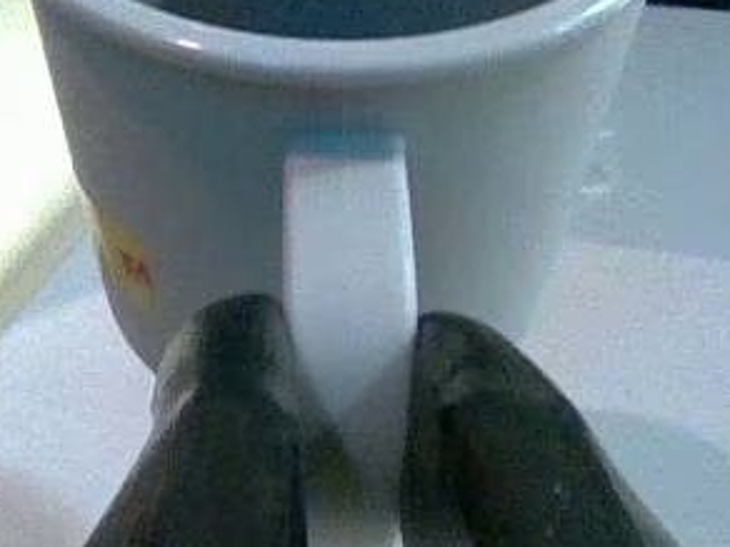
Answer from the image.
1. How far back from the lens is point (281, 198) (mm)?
That's 107 mm.
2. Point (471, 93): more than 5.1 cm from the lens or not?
Yes.
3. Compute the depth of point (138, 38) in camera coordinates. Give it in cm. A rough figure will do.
I'd estimate 10 cm.
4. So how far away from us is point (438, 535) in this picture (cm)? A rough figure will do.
About 8 cm.
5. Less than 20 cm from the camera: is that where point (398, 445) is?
Yes.
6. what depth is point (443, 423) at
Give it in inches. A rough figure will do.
It's about 3 in away.
